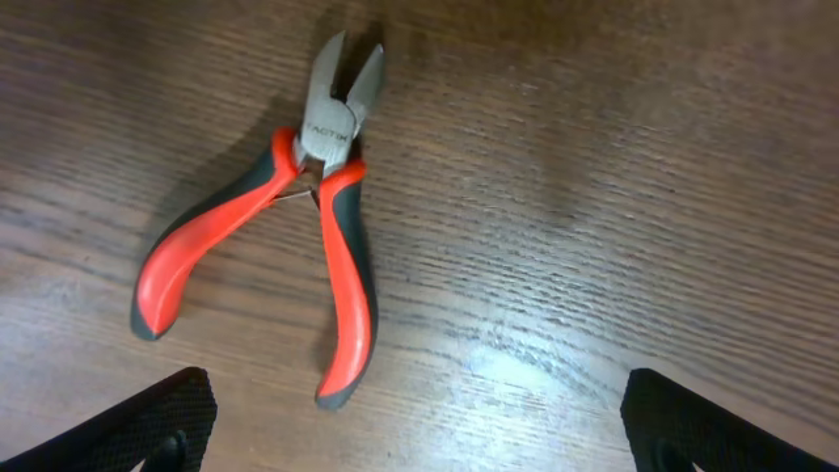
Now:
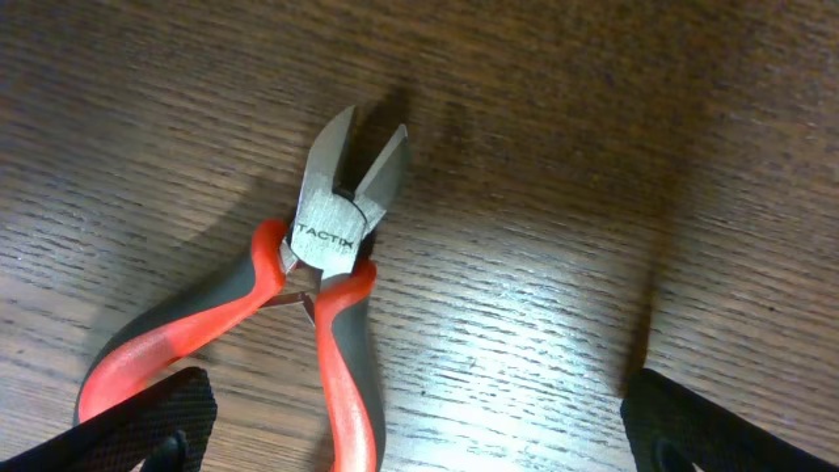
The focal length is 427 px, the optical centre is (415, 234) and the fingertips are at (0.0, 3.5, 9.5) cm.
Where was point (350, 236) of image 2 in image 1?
[344, 132]
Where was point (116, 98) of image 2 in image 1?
[170, 40]
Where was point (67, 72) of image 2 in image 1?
[135, 20]
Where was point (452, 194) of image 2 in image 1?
[420, 104]
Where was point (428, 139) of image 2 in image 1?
[399, 61]
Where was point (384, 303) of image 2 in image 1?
[373, 199]
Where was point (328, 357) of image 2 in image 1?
[330, 234]
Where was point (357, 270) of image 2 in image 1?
[351, 161]
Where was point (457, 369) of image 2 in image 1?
[434, 257]
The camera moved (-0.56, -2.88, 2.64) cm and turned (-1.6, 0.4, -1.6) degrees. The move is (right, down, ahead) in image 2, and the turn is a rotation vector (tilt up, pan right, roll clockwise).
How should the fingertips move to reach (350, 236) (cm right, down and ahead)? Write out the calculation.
Match in image 1: (344, 132)
Lens distortion: small
With the camera's turn undone = (344, 132) rotated by (1.6, -0.4, 1.6) degrees = (343, 117)
Parallax in y = 117 - 236 = -119 px
Pixels from centre = 117 - 234 = -117 px
Depth = (focal length · move down - pixels from centre · move ahead) / parallax = (427 · (-2.88) - (-117) · 2.64) / (-119) = (-1229.76 - (-308.88)) / (-119) = -920.88 / (-119) = 7.7 cm
Right of the camera = (x - centre x) · depth / focal length = (350 - 415) · 7.7 / 427 = -1.2 cm
Down from the camera = (y - centre y) · depth / focal length = (236 - 234) · 7.7 / 427 = 0.0 cm
Offset = (right, down, depth) - fingertips = (-1.2, 0.0, 7.7) - (0.0, 3.5, 9.5) = (-1.2, -3.5, -1.8) cm
Between the fingers? no
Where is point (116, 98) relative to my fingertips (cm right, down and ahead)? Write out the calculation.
Match in image 1: (170, 40)
Lens distortion: small
With the camera's turn undone = (170, 40) rotated by (1.6, -0.4, 1.6) degrees = (168, 18)
Parallax in y = 18 - 98 = -80 px
Pixels from centre = 18 - 234 = -216 px
Depth = (focal length · move down - pixels from centre · move ahead) / parallax = (427 · (-2.88) - (-216) · 2.64) / (-80) = (-1229.76 - (-570.24)) / (-80) = -659.52 / (-80) = 8.2 cm
Right of the camera = (x - centre x) · depth / focal length = (116 - 415) · 8.2 / 427 = -5.7 cm
Down from the camera = (y - centre y) · depth / focal length = (98 - 234) · 8.2 / 427 = -2.6 cm
Offset = (right, down, depth) - fingertips = (-5.7, -2.6, 8.2) - (0.0, 3.5, 9.5) = (-5.7, -6.1, -1.3) cm
Between the fingers? no
